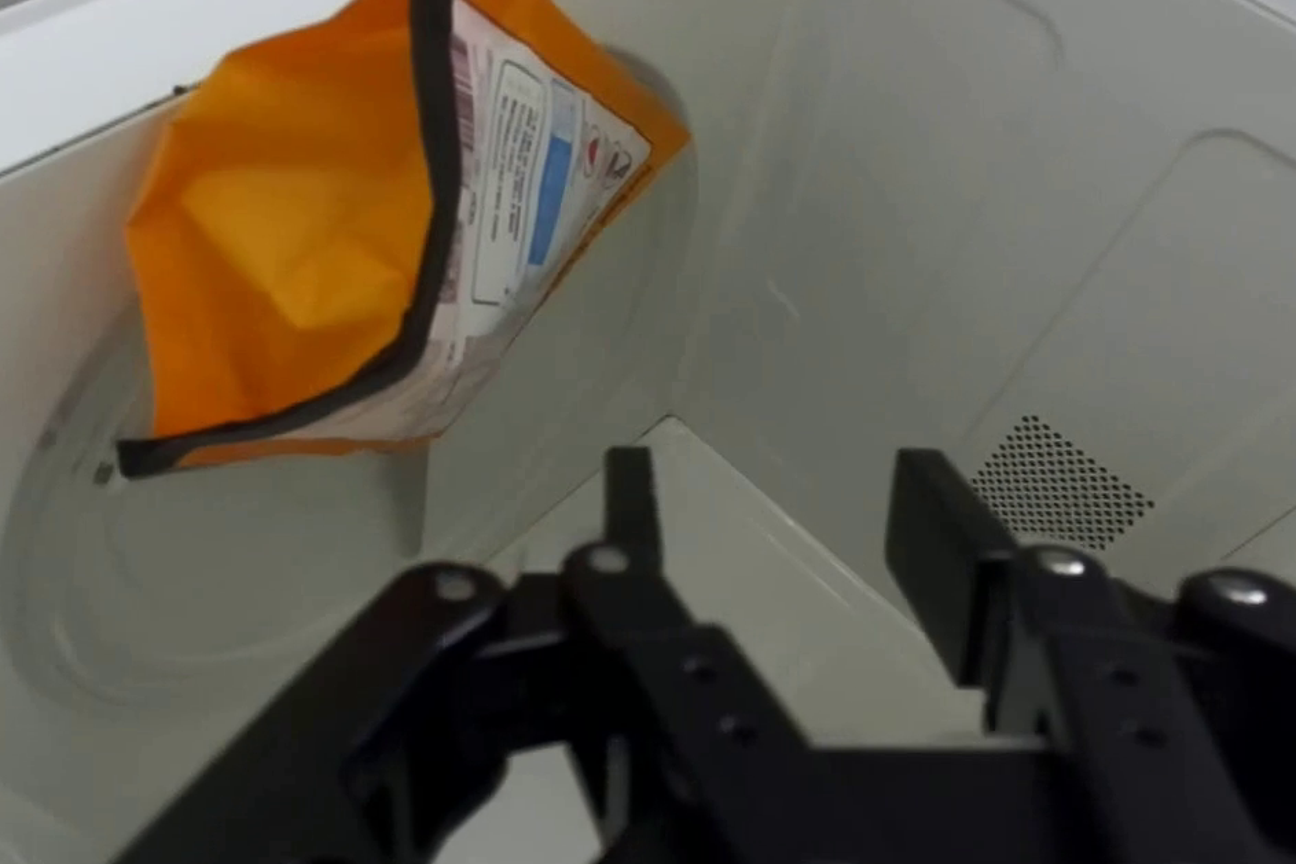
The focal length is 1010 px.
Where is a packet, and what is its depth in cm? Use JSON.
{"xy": [408, 147], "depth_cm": 21.4}
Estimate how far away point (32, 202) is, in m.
0.194
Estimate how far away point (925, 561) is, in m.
0.150
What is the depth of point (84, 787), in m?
0.338
